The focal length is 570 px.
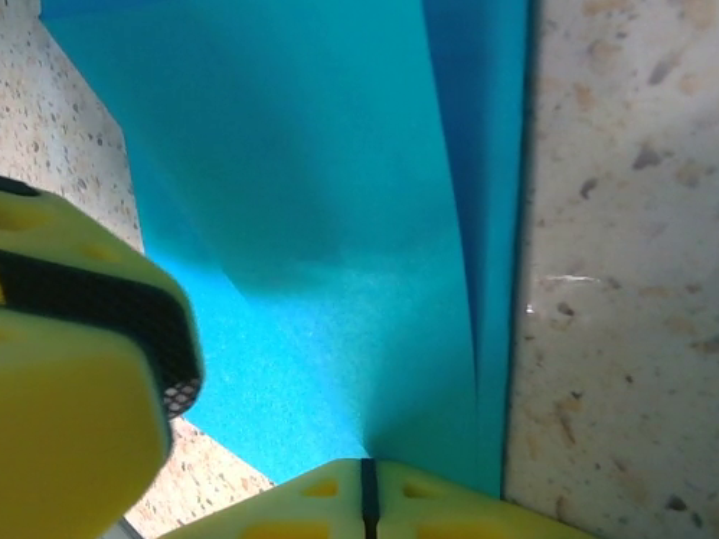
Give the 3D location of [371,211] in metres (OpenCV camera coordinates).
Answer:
(0.001, -0.007, 0.069)

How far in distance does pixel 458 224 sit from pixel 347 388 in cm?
3.5

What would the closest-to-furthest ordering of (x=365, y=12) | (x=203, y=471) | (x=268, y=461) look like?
(x=365, y=12)
(x=268, y=461)
(x=203, y=471)

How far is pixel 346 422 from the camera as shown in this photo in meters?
0.090

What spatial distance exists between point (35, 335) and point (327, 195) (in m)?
0.038

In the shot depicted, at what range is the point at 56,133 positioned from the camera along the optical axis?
149 mm

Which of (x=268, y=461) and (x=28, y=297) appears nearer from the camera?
(x=28, y=297)

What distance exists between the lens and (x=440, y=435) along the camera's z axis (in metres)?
0.076

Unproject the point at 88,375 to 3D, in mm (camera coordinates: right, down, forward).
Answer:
(-23, 9, 47)

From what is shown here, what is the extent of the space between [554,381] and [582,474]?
0.012 meters

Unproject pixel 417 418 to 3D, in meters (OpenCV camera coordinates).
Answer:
(0.008, 0.021, 0.078)

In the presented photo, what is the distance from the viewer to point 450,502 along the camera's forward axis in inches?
2.84

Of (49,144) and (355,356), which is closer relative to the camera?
(355,356)

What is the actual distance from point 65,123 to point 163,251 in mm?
53

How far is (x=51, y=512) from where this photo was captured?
46mm

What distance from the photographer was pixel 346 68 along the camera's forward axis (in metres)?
0.063

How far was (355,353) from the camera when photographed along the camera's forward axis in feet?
0.269

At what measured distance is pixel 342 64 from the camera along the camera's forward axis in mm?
63

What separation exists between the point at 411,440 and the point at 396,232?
0.031 metres

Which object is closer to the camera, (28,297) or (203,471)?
(28,297)

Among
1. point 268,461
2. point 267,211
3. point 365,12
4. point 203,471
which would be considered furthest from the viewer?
point 203,471

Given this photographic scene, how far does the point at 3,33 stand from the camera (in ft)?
0.515
